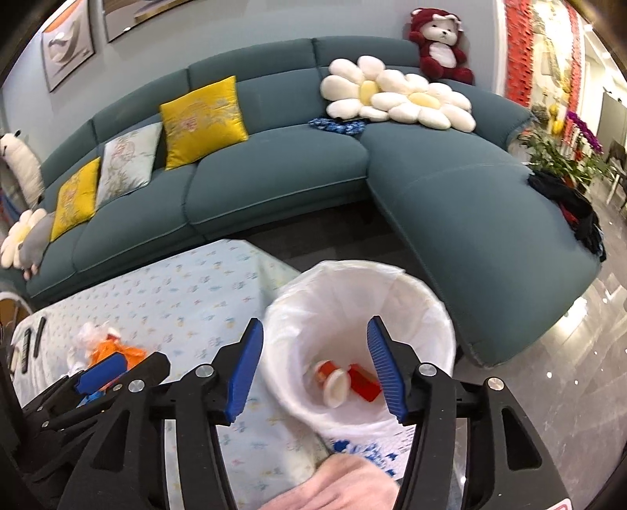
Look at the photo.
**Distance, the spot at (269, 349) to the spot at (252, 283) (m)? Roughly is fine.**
0.15

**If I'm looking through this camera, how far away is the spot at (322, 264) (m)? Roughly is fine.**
0.37

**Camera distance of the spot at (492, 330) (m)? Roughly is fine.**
0.37

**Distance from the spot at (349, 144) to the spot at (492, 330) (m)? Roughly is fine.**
0.78

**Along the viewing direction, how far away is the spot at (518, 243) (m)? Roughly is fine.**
0.42

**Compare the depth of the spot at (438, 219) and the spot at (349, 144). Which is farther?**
spot at (349, 144)

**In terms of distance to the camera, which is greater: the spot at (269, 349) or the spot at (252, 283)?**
spot at (252, 283)

